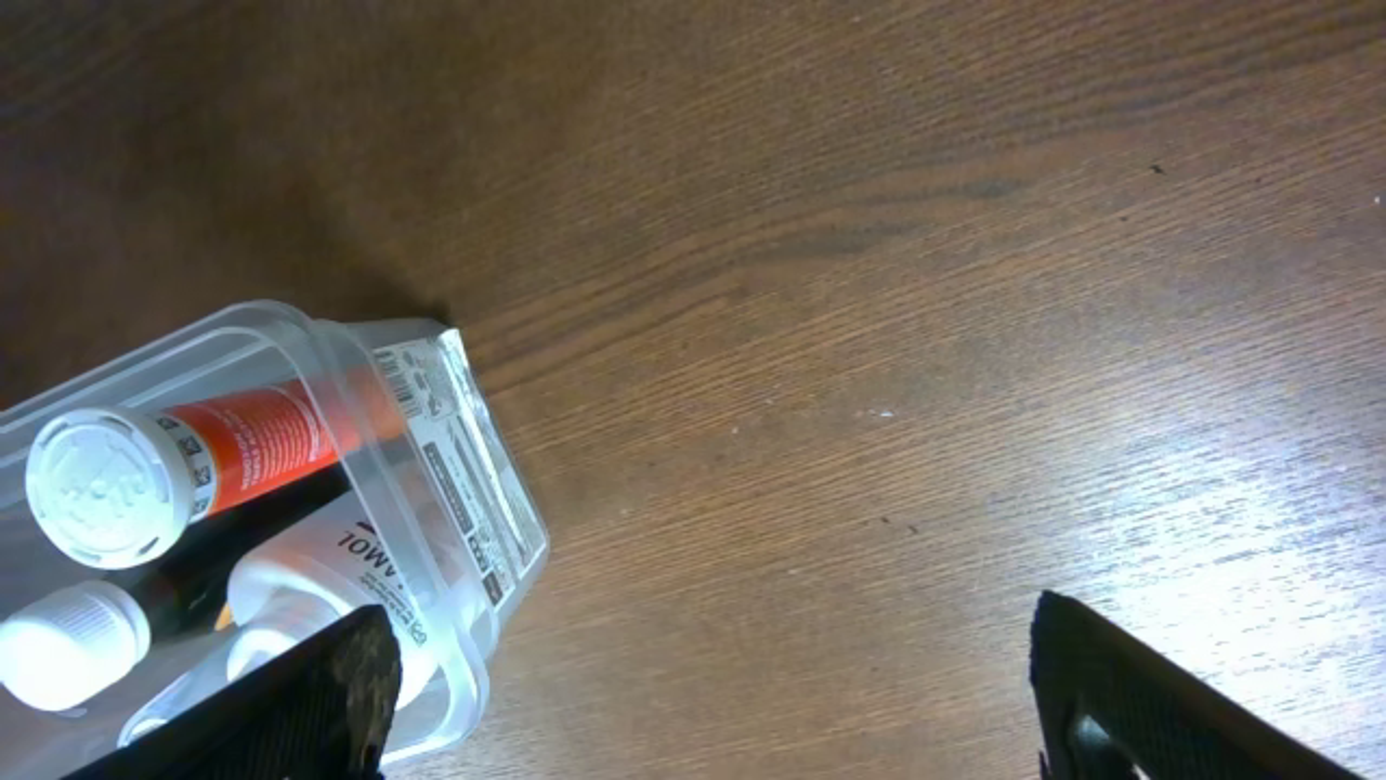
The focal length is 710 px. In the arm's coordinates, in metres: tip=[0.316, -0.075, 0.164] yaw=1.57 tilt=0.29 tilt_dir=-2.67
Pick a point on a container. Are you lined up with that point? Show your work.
Container: pixel (256, 345)
Spot straight below the gripper: (751, 402)
Error right in the image ~ -0.122 m
Error up in the image ~ 0.031 m
Image right, in the arm's axes = (cos(yaw), sin(yaw)) = (cos(1.57), sin(1.57)) = (0.001, 1.000)
Image up, in the arm's axes = (-sin(yaw), cos(yaw)) = (-1.000, 0.001)
Move = error right * image right + error up * image up = -0.122 * (0.001, 1.000) + 0.031 * (-1.000, 0.001) = (-0.031, -0.122) m
Target = tip + move = (0.316, -0.075) + (-0.031, -0.122) = (0.285, -0.197) m
Length of the move = sqrt((-0.031)**2 + (-0.122)**2) = 0.126 m
Lined up (within 0.02 m)? 0.126 >= 0.02, so no
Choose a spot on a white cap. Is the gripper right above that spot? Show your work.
White cap: pixel (74, 640)
Spot straight below the gripper: (751, 402)
Error right in the image ~ -0.173 m
Error up in the image ~ -0.048 m
Image right, in the arm's axes = (cos(yaw), sin(yaw)) = (cos(1.57), sin(1.57)) = (0.001, 1.000)
Image up, in the arm's axes = (-sin(yaw), cos(yaw)) = (-1.000, 0.001)
Move = error right * image right + error up * image up = -0.173 * (0.001, 1.000) + (-0.048) * (-1.000, 0.001) = (0.048, -0.173) m
Target = tip + move = (0.316, -0.075) + (0.048, -0.173) = (0.364, -0.248) m
Length of the move = sqrt(0.048**2 + (-0.173)**2) = 0.180 m
Lined up (within 0.02 m)? 0.180 >= 0.02, so no
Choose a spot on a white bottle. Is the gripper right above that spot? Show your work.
White bottle: pixel (319, 573)
Spot straight below the gripper: (751, 402)
Error right in the image ~ -0.114 m
Error up in the image ~ -0.033 m
Image right, in the arm's axes = (cos(yaw), sin(yaw)) = (cos(1.57), sin(1.57)) = (0.001, 1.000)
Image up, in the arm's axes = (-sin(yaw), cos(yaw)) = (-1.000, 0.001)
Move = error right * image right + error up * image up = -0.114 * (0.001, 1.000) + (-0.033) * (-1.000, 0.001) = (0.033, -0.114) m
Target = tip + move = (0.316, -0.075) + (0.033, -0.114) = (0.349, -0.189) m
Length of the move = sqrt(0.033**2 + (-0.114)**2) = 0.119 m
Lined up (within 0.02 m)? 0.119 >= 0.02, so no
